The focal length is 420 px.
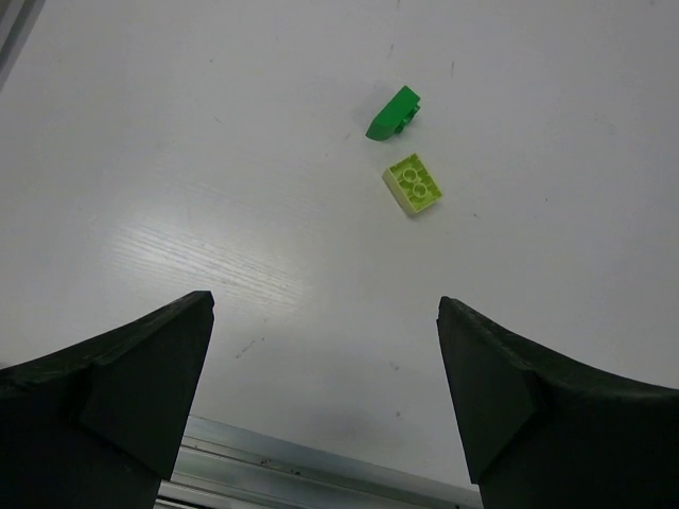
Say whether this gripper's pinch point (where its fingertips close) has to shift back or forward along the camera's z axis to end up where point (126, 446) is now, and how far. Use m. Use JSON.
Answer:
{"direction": "back", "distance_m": 0.057}

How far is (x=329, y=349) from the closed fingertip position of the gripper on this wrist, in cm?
21.6

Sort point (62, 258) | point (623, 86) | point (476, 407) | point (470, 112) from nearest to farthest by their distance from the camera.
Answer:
point (476, 407)
point (62, 258)
point (470, 112)
point (623, 86)

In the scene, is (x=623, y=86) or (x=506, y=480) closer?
(x=506, y=480)

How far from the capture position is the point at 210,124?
368mm

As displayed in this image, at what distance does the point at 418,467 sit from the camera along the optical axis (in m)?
0.354

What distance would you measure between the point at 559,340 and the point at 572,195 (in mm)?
144

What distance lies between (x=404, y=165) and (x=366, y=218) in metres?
0.059

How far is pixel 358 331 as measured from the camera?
1.188 feet

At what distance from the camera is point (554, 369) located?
8.2cm

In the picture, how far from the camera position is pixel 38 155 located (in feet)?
1.125

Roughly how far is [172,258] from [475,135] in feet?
0.996

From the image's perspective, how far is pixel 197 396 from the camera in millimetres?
336

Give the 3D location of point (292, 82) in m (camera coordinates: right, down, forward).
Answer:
(-0.044, -0.163, 0.385)

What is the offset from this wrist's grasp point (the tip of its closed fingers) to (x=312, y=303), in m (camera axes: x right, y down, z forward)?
(-0.017, 0.022, 0.210)

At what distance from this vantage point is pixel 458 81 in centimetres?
41.1

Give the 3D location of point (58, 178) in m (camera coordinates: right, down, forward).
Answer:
(-0.233, -0.066, 0.343)

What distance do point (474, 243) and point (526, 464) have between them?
0.327 m

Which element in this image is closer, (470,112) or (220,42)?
(220,42)

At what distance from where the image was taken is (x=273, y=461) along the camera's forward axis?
343mm

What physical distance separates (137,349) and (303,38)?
0.375 meters

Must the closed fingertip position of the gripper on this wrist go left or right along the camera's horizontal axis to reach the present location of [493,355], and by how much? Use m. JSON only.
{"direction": "right", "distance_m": 0.042}

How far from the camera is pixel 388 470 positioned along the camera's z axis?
353 mm

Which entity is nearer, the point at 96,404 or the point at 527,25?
the point at 96,404

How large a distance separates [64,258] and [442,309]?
32.3 centimetres

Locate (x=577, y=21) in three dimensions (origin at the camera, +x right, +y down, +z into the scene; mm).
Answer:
(257, -255, 444)

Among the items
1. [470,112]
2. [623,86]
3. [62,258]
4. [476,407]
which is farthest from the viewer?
[623,86]
